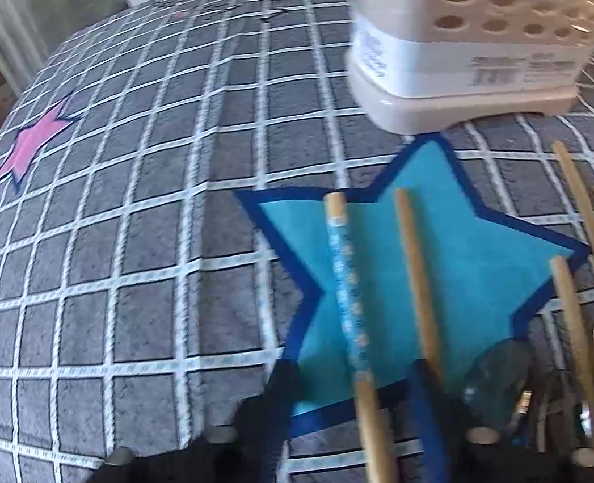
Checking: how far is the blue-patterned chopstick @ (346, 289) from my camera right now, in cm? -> Approximately 13.5 cm
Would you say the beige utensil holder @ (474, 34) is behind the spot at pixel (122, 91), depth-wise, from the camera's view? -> No
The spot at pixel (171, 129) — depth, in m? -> Approximately 0.204 m
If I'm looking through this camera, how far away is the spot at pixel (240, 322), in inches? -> Approximately 5.4 in
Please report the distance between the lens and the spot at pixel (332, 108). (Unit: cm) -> Approximately 19.1 cm
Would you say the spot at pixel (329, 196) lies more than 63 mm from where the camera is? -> Yes
